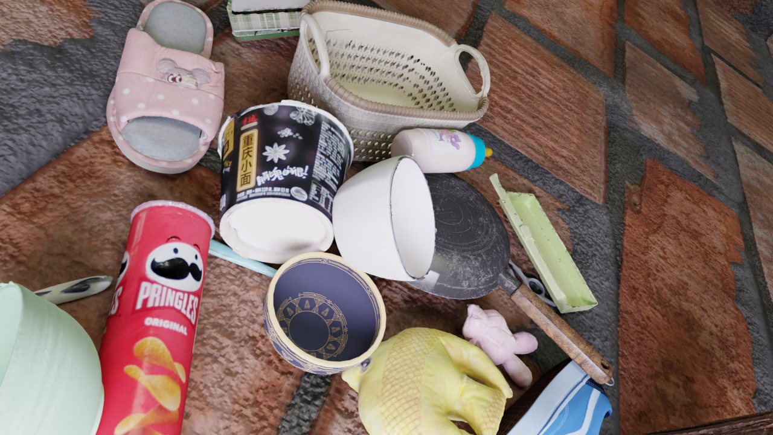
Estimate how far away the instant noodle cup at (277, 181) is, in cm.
53.7
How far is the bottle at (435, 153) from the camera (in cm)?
66.2
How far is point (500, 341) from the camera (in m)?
0.588
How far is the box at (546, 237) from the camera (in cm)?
73.2
